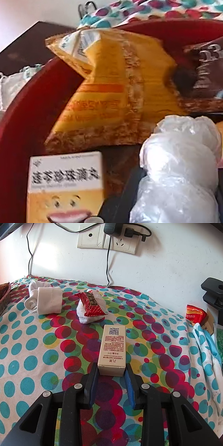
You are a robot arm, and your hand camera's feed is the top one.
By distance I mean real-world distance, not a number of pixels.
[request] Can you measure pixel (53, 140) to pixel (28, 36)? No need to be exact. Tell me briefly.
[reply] Somewhere around 51 cm.
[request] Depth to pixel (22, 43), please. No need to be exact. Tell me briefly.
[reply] It's 60 cm away.
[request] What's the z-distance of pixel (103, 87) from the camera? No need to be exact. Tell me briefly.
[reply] Maybe 17 cm.
